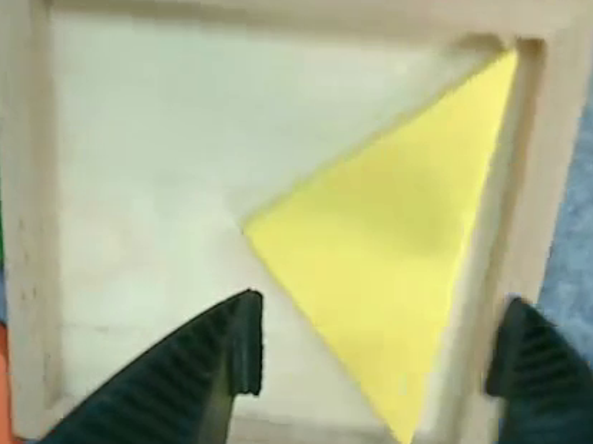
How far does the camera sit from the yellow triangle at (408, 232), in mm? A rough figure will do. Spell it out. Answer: One hundred forty millimetres
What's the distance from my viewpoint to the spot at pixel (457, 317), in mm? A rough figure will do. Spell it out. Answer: One hundred fifty-two millimetres
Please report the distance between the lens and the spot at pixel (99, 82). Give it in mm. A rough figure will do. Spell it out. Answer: One hundred forty millimetres
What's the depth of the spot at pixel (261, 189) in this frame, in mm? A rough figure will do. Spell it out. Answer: One hundred forty-six millimetres
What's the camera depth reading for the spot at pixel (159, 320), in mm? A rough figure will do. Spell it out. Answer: One hundred sixty millimetres
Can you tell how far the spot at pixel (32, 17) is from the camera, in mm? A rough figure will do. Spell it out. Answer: One hundred thirty-three millimetres
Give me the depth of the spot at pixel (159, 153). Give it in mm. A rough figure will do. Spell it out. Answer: One hundred forty-five millimetres
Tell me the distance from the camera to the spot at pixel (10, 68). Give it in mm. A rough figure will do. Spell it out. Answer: One hundred thirty-five millimetres
